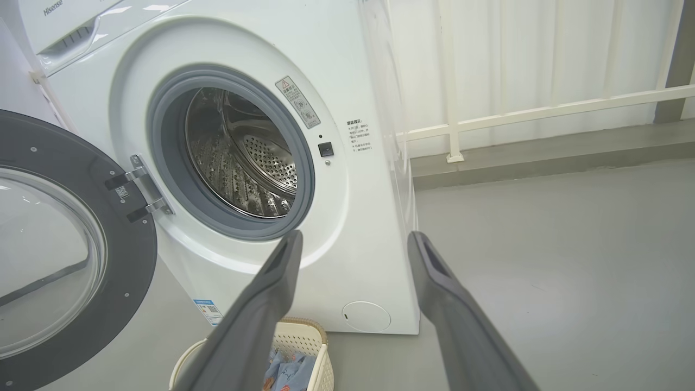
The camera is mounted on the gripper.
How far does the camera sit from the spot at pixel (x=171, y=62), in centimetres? 39.4
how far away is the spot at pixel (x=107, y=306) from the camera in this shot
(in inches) 18.0
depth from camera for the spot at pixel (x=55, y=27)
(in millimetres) 401
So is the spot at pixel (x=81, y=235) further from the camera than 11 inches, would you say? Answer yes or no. yes
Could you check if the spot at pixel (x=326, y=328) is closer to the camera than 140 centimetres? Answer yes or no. yes
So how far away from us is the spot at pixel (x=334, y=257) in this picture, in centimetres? 48.2
